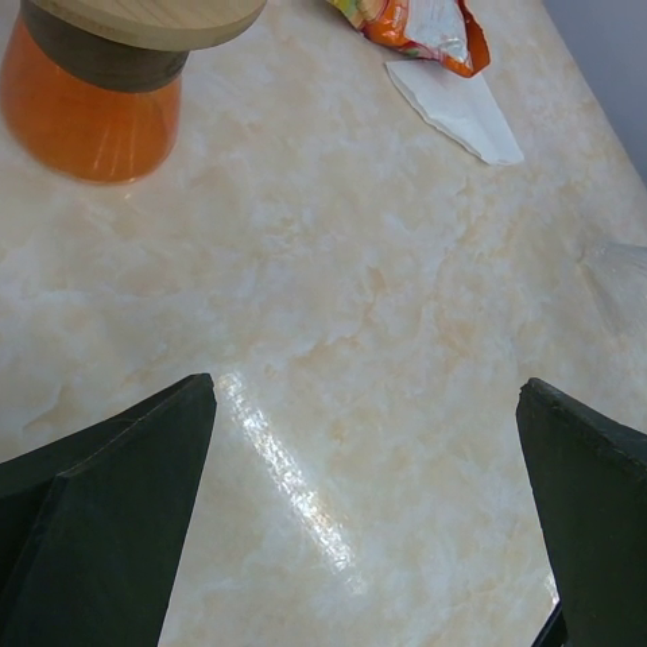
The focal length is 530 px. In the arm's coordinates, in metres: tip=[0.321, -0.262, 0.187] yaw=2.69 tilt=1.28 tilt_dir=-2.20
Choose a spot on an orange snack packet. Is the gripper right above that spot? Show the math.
Orange snack packet: at (437, 30)
Spot straight below the gripper: (206, 455)
Gap right in the picture: about 0.140 m
Gap up in the picture: about 0.350 m
Picture right, in the arm's axes = (cos(yaw), sin(yaw)) = (cos(2.69), sin(2.69)) = (-0.900, 0.436)
Picture up, in the arm's axes = (-sin(yaw), cos(yaw)) = (-0.436, -0.900)
Move = gap right * picture right + gap up * picture up = 0.140 * (-0.900, 0.436) + 0.350 * (-0.436, -0.900) = (-0.279, -0.254) m
New position = tip + move = (0.321, -0.262) + (-0.279, -0.254) = (0.042, -0.516) m
Distance to move = sqrt((-0.279)^2 + (-0.254)^2) = 0.377 m
Lined up (within 0.02 m)? 0.377 >= 0.02, so no
